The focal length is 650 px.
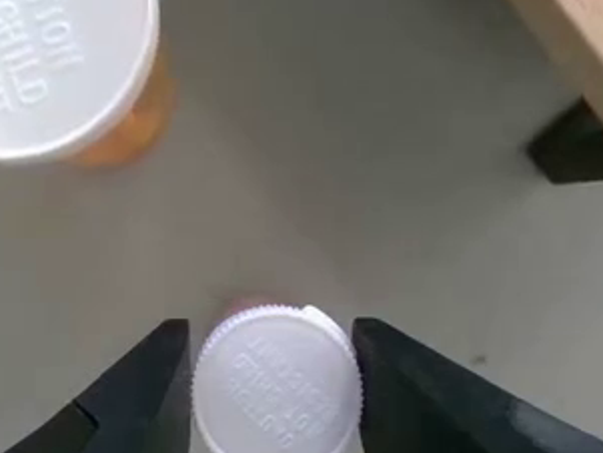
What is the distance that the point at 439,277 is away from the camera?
0.572 ft

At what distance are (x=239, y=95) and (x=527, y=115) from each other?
2.92 inches

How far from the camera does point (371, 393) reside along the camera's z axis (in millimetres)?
97

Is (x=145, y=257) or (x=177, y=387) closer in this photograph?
(x=177, y=387)

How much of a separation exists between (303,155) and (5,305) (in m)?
0.09

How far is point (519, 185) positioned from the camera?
0.18 m

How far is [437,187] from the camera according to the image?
17.5cm

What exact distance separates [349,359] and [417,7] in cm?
10.8

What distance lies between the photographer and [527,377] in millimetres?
177

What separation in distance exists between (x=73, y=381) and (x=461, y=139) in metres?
0.12

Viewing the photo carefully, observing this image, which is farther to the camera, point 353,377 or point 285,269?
point 285,269

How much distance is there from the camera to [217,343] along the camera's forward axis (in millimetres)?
101

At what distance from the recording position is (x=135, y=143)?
15.1 cm

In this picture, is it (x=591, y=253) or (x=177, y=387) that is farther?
(x=591, y=253)

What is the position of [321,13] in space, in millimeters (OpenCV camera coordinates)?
(4, -55, 172)

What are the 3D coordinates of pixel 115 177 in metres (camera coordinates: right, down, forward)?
(-0.047, -0.012, 0.162)

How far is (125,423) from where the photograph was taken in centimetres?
6.9

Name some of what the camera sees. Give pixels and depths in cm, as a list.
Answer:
- white cap (275,395): 10.1 cm
- larger orange bottle (7,25): 9.0 cm
